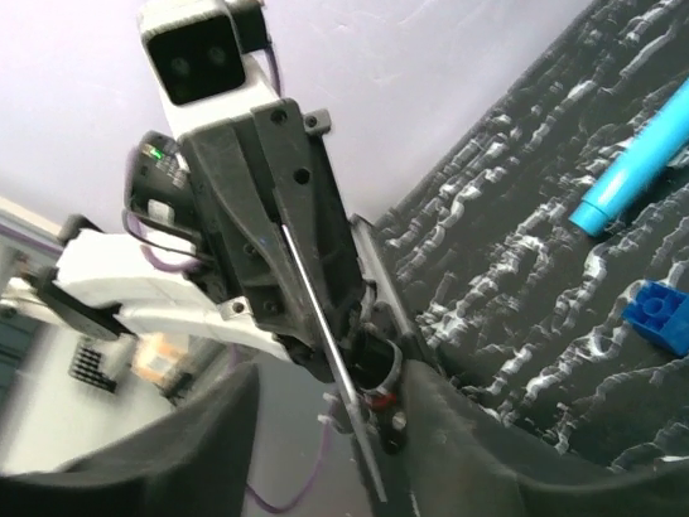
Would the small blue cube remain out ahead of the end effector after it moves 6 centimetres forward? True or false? True.
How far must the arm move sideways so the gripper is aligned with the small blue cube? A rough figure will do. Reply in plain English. With respect to the gripper tips, the lateral displacement of the small blue cube is 22 centimetres right.
